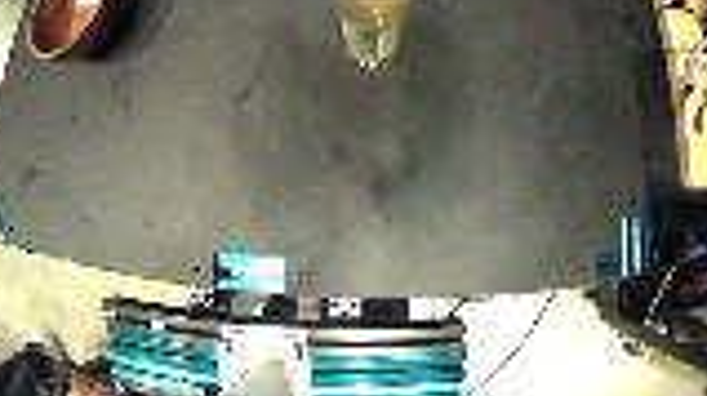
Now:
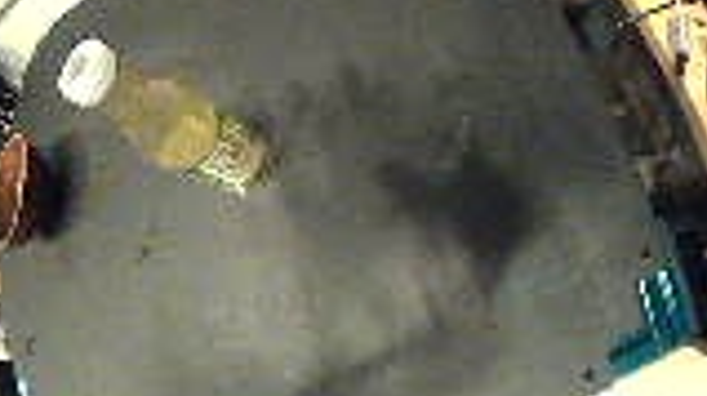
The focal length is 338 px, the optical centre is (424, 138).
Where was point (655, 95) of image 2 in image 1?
[638, 111]
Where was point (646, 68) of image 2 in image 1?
[639, 87]
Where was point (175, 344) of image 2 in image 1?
[258, 186]
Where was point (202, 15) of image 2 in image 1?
out of view
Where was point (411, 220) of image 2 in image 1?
[497, 128]
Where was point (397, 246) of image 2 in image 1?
[484, 144]
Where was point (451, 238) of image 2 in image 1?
[522, 148]
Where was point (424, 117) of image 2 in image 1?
[520, 59]
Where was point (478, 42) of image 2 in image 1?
[566, 20]
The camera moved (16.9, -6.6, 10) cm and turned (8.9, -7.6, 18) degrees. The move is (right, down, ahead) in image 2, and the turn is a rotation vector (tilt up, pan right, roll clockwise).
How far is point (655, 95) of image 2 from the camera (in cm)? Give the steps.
In image 1: (638, 111)
Lens distortion: too large to triangulate
Estimated depth ≈ 100.9 cm
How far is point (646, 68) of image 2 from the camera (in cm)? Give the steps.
In image 1: (639, 87)
Lens distortion: too large to triangulate
Estimated depth ≈ 103.7 cm
